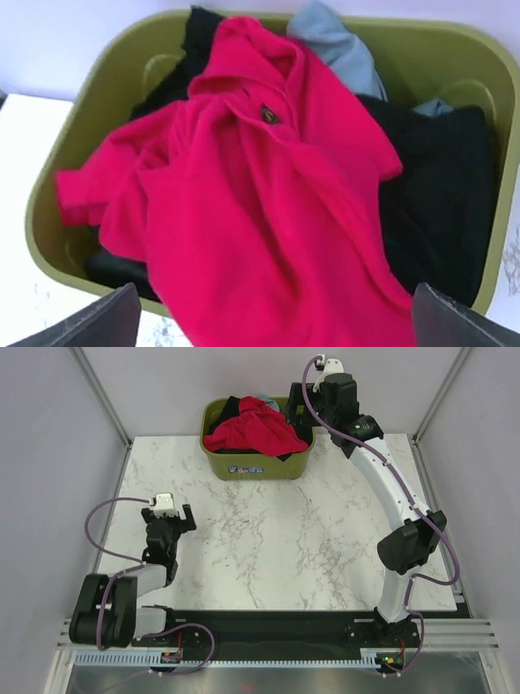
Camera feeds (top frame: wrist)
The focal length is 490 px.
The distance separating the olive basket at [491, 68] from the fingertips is 31.0 centimetres.
